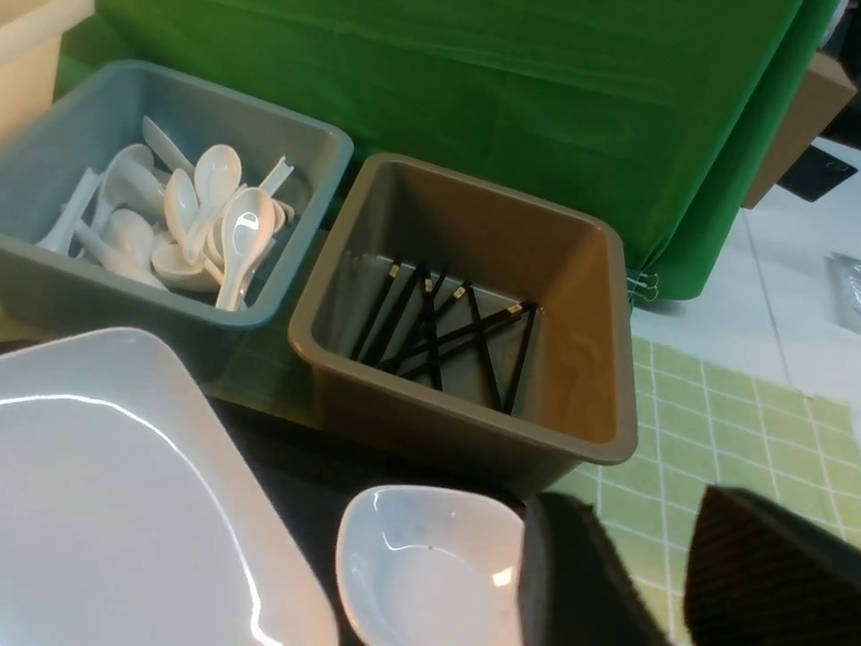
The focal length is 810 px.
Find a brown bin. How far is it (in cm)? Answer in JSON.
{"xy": [534, 252], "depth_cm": 71.4}
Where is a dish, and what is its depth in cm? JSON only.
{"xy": [430, 541], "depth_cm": 50.0}
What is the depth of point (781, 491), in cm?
63.0
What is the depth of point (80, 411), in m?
0.420
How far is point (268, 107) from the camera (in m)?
0.693
